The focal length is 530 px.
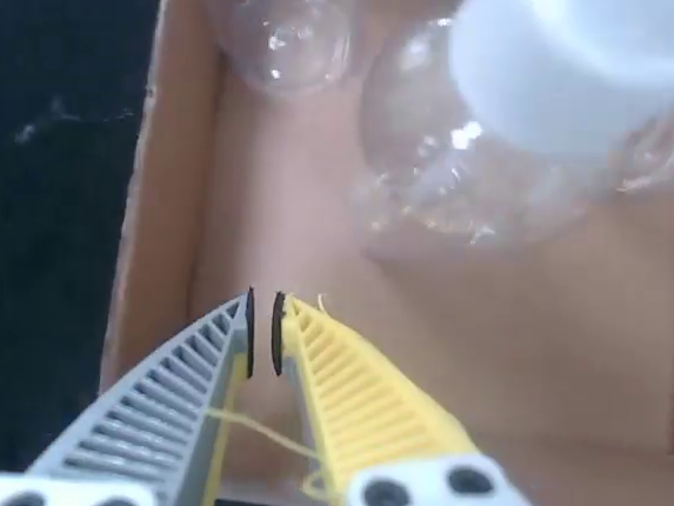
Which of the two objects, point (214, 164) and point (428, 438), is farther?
point (214, 164)

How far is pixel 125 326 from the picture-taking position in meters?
0.114

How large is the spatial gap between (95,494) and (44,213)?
0.121 m

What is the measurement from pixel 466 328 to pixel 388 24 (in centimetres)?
9.7

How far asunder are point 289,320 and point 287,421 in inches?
2.11

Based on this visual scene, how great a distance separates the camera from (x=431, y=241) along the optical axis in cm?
16.4

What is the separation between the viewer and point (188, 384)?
99 mm

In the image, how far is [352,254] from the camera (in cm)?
16.3

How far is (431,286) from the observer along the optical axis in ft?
0.536

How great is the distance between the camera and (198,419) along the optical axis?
0.090m

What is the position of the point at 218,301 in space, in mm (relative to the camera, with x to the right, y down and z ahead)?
(-36, 15, 162)

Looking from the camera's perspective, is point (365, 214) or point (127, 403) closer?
point (127, 403)

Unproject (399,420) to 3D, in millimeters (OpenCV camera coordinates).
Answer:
(10, 28, 92)

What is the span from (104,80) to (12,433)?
11.3 cm

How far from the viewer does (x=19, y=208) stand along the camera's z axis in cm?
16.5

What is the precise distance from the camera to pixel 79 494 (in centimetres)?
7.0

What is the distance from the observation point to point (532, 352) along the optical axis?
0.534 ft

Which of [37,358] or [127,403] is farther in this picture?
[37,358]

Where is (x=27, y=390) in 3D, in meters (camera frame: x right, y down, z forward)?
(-0.094, 0.042, 0.160)

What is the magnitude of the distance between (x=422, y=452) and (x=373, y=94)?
0.114m

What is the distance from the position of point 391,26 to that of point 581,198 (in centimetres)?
7.9
